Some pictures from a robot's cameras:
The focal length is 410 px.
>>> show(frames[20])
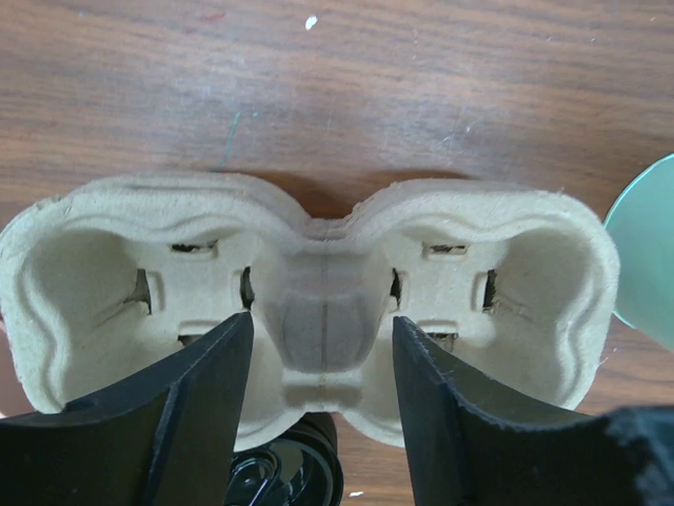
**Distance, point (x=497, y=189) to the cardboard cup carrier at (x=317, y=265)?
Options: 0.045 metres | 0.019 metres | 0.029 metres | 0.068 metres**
0.068 metres

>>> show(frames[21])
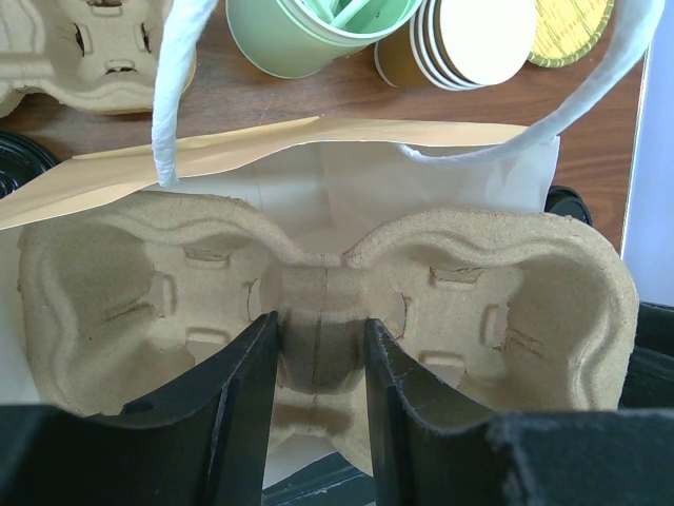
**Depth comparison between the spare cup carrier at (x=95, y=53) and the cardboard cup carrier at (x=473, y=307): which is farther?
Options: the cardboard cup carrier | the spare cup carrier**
the spare cup carrier

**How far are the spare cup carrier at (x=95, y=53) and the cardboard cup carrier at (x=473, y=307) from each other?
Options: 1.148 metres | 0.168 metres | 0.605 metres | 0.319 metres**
0.319 metres

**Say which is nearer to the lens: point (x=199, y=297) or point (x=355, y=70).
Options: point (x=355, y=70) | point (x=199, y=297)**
point (x=199, y=297)

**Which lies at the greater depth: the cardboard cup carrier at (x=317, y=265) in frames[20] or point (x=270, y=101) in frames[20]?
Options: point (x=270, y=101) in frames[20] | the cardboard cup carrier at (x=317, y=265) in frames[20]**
point (x=270, y=101) in frames[20]

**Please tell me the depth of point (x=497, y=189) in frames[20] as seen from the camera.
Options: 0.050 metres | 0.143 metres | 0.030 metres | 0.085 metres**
0.143 metres

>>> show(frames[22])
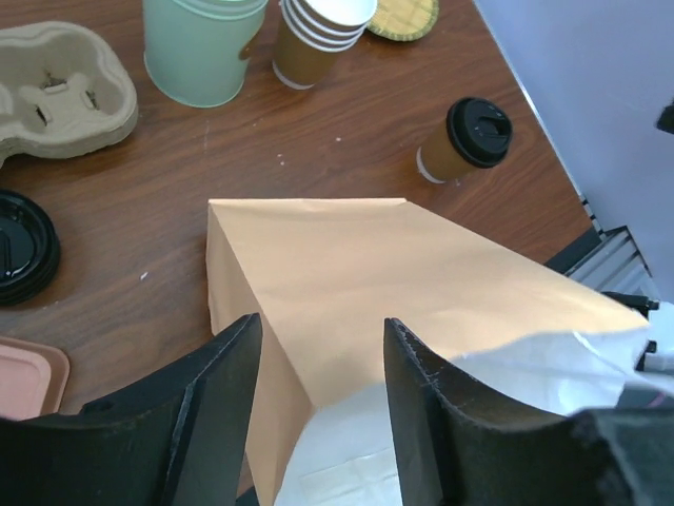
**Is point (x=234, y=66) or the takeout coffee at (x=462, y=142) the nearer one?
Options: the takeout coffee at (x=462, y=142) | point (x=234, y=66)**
point (x=234, y=66)

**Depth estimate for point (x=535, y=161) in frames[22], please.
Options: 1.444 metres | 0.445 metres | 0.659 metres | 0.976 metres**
0.659 metres

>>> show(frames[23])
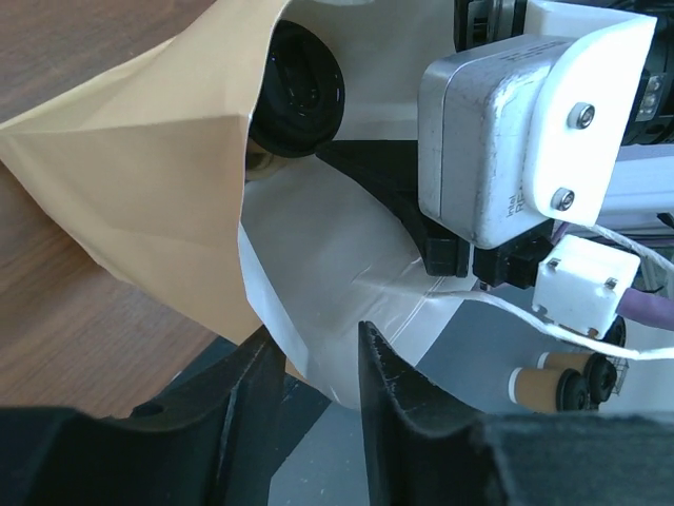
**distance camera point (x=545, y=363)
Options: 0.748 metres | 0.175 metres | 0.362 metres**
0.748 metres

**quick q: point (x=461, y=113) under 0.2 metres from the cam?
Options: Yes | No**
Yes

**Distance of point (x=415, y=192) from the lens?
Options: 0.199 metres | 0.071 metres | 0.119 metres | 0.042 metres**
0.199 metres

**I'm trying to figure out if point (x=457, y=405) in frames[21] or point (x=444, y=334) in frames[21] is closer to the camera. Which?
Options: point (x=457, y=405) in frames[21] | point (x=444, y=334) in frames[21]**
point (x=457, y=405) in frames[21]

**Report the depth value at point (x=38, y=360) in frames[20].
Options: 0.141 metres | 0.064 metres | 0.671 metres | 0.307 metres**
0.141 metres

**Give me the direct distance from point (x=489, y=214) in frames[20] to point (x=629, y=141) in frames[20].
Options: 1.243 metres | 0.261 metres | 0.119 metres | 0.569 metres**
0.119 metres

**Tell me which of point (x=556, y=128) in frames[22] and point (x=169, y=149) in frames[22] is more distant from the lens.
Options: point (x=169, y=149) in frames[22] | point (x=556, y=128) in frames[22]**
point (x=556, y=128) in frames[22]

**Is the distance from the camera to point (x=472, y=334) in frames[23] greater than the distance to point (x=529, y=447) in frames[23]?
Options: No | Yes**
Yes

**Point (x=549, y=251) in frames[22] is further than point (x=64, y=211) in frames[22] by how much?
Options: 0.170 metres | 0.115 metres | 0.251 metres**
0.251 metres

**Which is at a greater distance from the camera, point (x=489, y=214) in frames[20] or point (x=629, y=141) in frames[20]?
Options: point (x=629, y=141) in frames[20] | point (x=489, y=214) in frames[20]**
point (x=629, y=141) in frames[20]

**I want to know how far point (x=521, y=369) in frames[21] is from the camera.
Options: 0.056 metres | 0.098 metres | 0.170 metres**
0.170 metres

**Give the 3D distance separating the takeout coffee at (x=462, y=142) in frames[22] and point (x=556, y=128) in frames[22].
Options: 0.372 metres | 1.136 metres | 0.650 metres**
0.372 metres

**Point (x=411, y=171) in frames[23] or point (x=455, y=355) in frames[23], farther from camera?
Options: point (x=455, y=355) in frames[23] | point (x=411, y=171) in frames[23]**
point (x=455, y=355) in frames[23]

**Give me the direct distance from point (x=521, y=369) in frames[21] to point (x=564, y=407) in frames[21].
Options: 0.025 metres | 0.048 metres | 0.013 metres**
0.025 metres

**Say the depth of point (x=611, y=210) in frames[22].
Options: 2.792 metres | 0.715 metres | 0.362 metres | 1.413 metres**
0.715 metres

